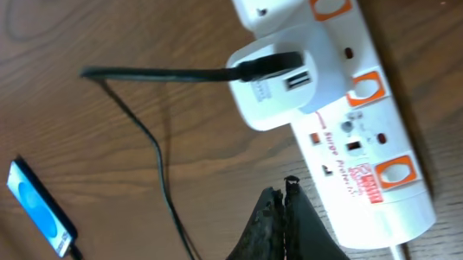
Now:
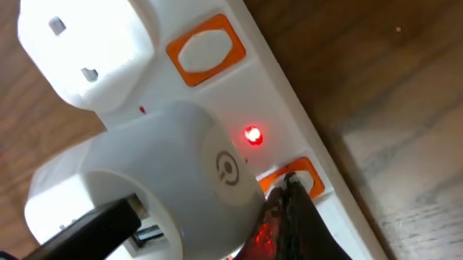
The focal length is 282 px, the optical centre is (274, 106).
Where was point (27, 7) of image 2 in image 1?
out of view
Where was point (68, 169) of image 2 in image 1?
[261, 45]
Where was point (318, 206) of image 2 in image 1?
[378, 104]
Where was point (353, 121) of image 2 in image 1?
[407, 61]
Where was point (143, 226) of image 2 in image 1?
[297, 73]
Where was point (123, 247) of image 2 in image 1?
[282, 85]
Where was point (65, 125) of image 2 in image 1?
[214, 56]
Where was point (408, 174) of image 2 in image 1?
[440, 99]
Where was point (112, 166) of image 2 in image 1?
[289, 41]
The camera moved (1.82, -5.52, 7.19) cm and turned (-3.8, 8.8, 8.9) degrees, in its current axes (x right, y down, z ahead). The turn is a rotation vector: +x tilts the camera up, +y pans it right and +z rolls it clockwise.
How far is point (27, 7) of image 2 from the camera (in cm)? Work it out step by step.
In image 1: out of view, so can't triangulate
Depth ≈ 9.1 cm
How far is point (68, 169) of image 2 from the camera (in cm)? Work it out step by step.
In image 1: (261, 45)
Lens distortion: small
Without the rotation = (261, 45) rotated by (3.8, -8.8, -8.9) degrees = (205, 30)
Disparity in y = 30 - 169 = -139 px
Pixels from centre = 30 - 106 = -76 px
Depth = (focal length × move down - pixels from centre × move ahead) / disparity = (282 × (-5.52) - (-76) × 7.19) / (-139) = (-1556.64 - (-546.44)) / (-139) = -1010.2 / (-139) = 7.3 cm
